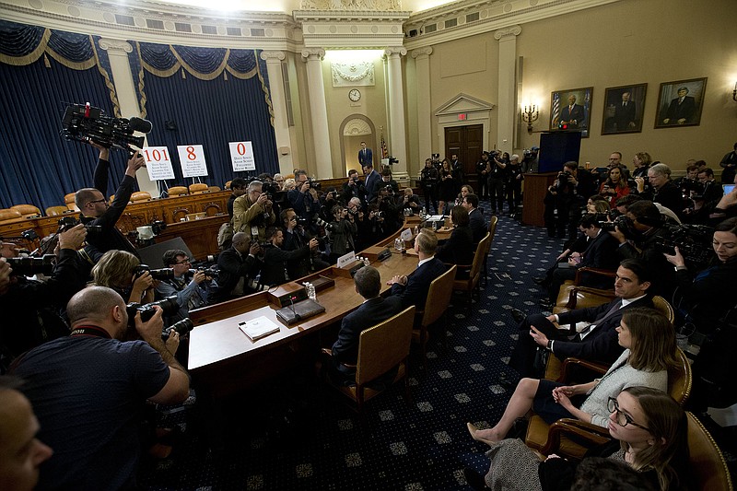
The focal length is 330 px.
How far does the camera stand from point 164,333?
6.24ft

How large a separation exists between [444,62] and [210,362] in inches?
458

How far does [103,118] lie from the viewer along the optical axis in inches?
131

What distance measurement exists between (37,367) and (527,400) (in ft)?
7.83

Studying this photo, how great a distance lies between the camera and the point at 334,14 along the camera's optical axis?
10031 millimetres

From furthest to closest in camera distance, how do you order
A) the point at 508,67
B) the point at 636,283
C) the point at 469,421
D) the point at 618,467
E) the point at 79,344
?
the point at 508,67
the point at 469,421
the point at 636,283
the point at 79,344
the point at 618,467

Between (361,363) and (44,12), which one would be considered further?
(44,12)

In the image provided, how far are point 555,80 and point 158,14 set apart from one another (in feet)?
35.3

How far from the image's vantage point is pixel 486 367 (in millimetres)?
3051

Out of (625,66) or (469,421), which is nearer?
(469,421)

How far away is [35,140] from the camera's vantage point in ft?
24.5

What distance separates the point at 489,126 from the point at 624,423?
10.6m

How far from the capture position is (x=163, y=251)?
4535 millimetres

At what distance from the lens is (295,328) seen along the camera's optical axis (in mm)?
2479

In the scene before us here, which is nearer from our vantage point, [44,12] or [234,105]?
[44,12]

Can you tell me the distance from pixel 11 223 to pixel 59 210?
1895 mm

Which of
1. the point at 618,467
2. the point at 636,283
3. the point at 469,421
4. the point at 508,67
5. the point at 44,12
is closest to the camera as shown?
the point at 618,467

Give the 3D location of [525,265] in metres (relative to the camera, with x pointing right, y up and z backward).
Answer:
(2.50, -0.32, -5.29)

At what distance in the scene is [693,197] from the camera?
12.9 feet

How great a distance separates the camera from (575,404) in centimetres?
194

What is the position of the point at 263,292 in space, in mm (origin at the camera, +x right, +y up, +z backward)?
(-962, -432, -3051)

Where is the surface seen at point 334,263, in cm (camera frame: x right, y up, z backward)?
(-51, -26, -502)

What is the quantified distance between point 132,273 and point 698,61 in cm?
1127
